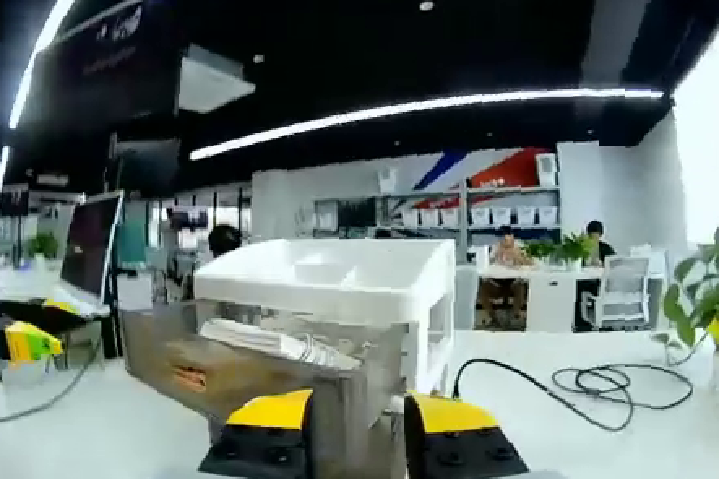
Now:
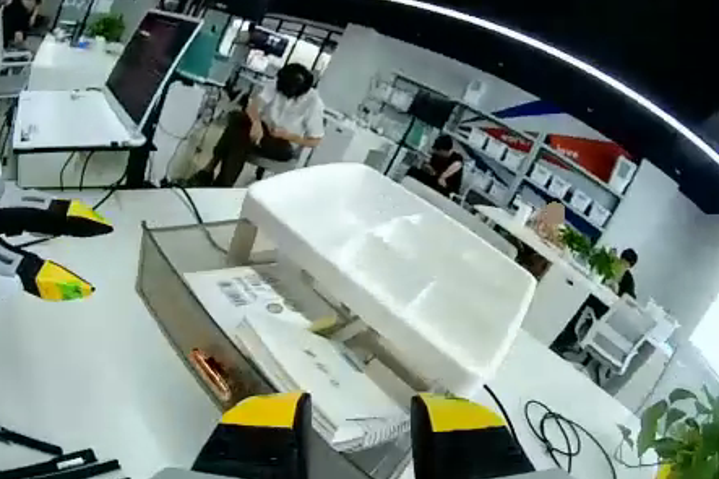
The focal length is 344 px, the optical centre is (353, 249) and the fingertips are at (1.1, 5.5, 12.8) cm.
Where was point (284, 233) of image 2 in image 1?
[234, 285]
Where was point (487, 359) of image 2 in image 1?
[412, 281]
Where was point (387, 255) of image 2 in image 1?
[320, 268]
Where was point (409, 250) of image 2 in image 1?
[337, 261]
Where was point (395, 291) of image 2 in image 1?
[331, 281]
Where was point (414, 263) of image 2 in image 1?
[342, 265]
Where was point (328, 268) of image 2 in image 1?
[277, 288]
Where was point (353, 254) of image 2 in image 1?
[293, 275]
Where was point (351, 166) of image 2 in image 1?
[275, 242]
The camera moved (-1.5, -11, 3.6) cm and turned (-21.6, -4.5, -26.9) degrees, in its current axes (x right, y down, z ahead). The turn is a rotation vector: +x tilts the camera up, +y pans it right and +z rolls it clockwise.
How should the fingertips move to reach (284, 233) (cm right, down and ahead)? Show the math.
Match in image 1: (234, 285)
Lens distortion: small
With the camera's turn undone = (234, 285) rotated by (21.6, 4.5, 26.9) degrees = (284, 103)
Shift in y = 103 - 233 = -130 px
Pixels from centre = 103 - 249 = -146 px
Depth = (focal length * move down - pixels from centre * move ahead) / shift = (344 * (-11) - (-146) * 3.6) / (-130) = (-3784 - (-525.6)) / (-130) = -3258.4 / (-130) = 25.1 cm
Right of the camera = (x - centre x) * depth / focal length = (284 - 353) * 25.1 / 344 = -5.0 cm
Down from the camera = (y - centre y) * depth / focal length = (233 - 249) * 25.1 / 344 = -1.2 cm
From the fingertips = (right, down, depth) - fingertips = (-5.0, -1.2, 25.1) - (1.1, 5.5, 12.8) = (-6.1, -6.7, 12.3) cm
Is that point where the fingertips would close? no
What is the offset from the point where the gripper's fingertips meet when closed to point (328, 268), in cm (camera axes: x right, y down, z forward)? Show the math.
Match in image 1: (277, 288)
Lens distortion: small
With the camera's turn undone = (277, 288) rotated by (21.6, 4.5, 26.9) degrees = (323, 127)
Shift in y = 127 - 268 = -141 px
Pixels from centre = 127 - 249 = -122 px
Depth = (focal length * move down - pixels from centre * move ahead) / shift = (344 * (-11) - (-122) * 3.6) / (-141) = (-3784 - (-439.2)) / (-141) = -3344.8 / (-141) = 23.7 cm
Right of the camera = (x - centre x) * depth / focal length = (328 - 353) * 23.7 / 344 = -1.7 cm
Down from the camera = (y - centre y) * depth / focal length = (268 - 249) * 23.7 / 344 = 1.3 cm
From the fingertips = (right, down, depth) - fingertips = (-1.7, 1.3, 23.7) - (1.1, 5.5, 12.8) = (-2.8, -4.2, 10.9) cm
Is that point where the fingertips would close? no
